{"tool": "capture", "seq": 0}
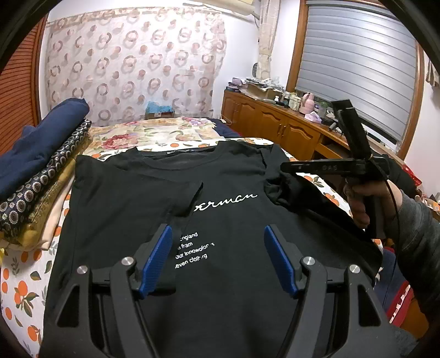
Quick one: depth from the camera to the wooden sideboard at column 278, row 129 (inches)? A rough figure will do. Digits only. 59
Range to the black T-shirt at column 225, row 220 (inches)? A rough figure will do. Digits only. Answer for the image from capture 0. 9
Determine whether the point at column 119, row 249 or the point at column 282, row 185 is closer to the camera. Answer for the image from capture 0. point at column 119, row 249
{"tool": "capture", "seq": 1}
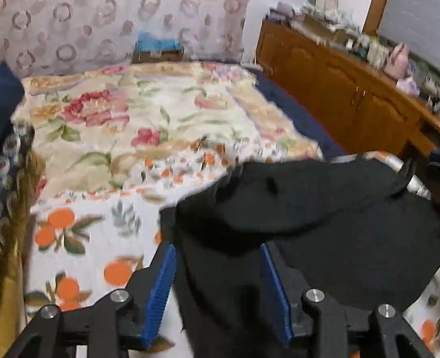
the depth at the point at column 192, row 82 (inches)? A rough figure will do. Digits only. 42
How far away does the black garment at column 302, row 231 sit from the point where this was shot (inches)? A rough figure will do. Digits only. 7
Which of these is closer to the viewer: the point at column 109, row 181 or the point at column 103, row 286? point at column 103, row 286
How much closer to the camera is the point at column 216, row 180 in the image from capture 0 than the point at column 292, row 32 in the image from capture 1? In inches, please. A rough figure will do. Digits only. 51
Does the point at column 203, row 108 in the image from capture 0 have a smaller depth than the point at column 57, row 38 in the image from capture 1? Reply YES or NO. NO
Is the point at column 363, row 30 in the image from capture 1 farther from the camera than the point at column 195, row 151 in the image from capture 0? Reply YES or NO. YES
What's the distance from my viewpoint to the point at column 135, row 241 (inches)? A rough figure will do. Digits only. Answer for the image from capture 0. 7
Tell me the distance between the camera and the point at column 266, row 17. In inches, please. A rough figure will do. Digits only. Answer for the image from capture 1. 71
